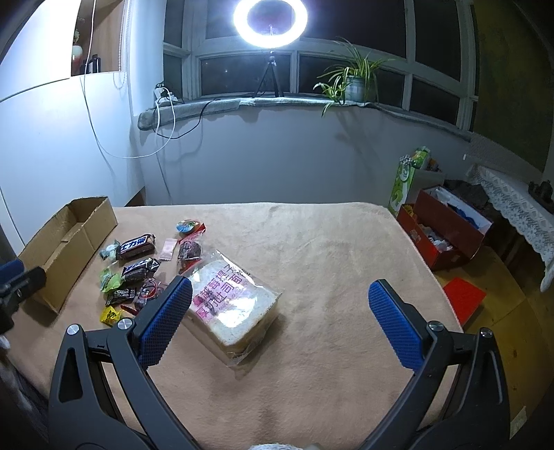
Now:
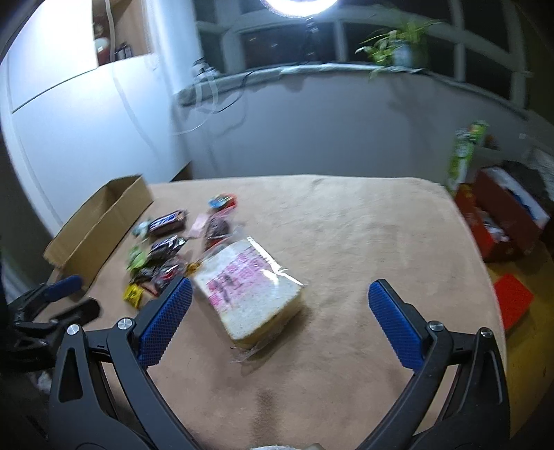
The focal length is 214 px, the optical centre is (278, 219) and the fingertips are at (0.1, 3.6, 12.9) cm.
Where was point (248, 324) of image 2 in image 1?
[238, 330]
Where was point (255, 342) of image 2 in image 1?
[245, 346]
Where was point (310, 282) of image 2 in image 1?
[280, 293]
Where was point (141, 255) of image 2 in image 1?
[115, 276]
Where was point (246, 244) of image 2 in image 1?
[223, 263]
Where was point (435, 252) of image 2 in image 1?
[383, 263]
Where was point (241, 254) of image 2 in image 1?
[220, 271]
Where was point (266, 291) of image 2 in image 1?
[248, 301]
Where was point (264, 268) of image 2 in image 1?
[243, 282]
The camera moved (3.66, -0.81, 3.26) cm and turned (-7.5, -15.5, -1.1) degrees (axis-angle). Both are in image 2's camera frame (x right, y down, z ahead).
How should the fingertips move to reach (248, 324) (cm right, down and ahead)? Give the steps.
Match in image 1: (238, 330)
Lens distortion: large, but it mostly cancels out here
Corrected for the turn = (238, 330) rotated by (7.5, 15.5, 1.1) degrees = (295, 295)
Shift in x = 295 - 248 = 47 px
Pixels from centre = 295 - 278 = 17 px
Depth = (focal length · move right - pixels from centre · move ahead) / shift = (214 · 3.66 - 17 · 3.26) / 47 = (783.24 - 55.42) / 47 = 727.82 / 47 = 15.5 cm
Right of the camera ≈ -2.4 cm
Down from the camera ≈ 8.4 cm
From the fingertips = (right, down, depth) - fingertips = (-2.4, 8.4, 15.5) - (0.1, 3.6, 12.9) = (-2.5, 4.8, 2.6) cm
If I closed now, would that point be between the fingertips? no
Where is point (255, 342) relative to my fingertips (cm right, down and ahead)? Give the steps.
Match in image 1: (245, 346)
Lens distortion: too large to triangulate
Depth ≈ 16.4 cm
Right of the camera ≈ -2.0 cm
Down from the camera ≈ 10.8 cm
From the fingertips = (right, down, depth) - fingertips = (-2.0, 10.8, 16.4) - (0.1, 3.6, 12.9) = (-2.1, 7.2, 3.5) cm
If I closed now, would that point be between the fingertips? no
